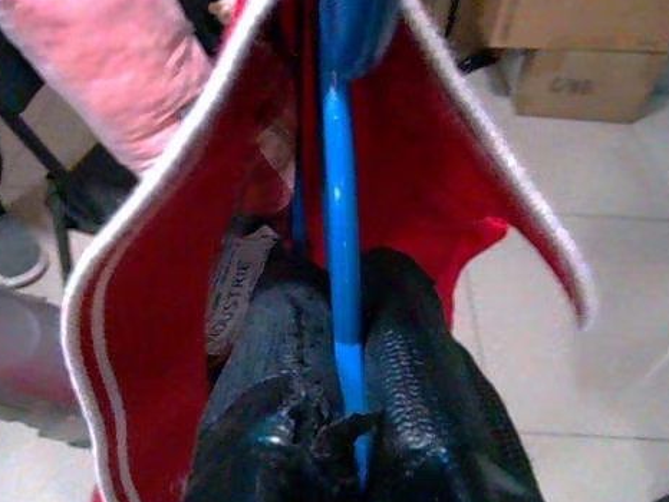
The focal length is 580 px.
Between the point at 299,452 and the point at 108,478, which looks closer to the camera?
the point at 299,452

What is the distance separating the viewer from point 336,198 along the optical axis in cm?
7.5

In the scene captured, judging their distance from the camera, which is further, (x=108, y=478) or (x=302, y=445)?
(x=108, y=478)

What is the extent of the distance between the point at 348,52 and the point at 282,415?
43mm

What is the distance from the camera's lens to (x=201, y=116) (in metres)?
0.079

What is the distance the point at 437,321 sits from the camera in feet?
0.243

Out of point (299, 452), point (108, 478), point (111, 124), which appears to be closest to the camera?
point (299, 452)

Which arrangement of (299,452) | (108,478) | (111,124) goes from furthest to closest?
(111,124) → (108,478) → (299,452)

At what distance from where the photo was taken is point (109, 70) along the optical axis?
71.3cm

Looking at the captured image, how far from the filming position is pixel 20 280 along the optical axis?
1.148m

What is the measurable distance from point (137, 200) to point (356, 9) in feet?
0.131

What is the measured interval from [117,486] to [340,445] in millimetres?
80

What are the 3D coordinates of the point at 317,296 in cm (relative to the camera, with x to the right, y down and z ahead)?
(-0.2, 0.6, 7.8)

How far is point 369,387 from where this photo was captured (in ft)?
0.223

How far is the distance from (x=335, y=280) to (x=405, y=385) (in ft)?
0.052

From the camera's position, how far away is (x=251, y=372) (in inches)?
2.61

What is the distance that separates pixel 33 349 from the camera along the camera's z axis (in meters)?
0.376

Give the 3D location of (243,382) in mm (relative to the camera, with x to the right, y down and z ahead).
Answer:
(-10, 15, 66)

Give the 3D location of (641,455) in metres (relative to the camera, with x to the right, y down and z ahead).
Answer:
(0.501, 0.334, 0.990)

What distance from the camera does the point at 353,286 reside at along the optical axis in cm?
7.3

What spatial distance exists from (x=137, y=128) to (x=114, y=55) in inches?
4.04

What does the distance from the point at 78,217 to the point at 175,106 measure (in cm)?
20.8

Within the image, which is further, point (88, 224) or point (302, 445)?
point (88, 224)
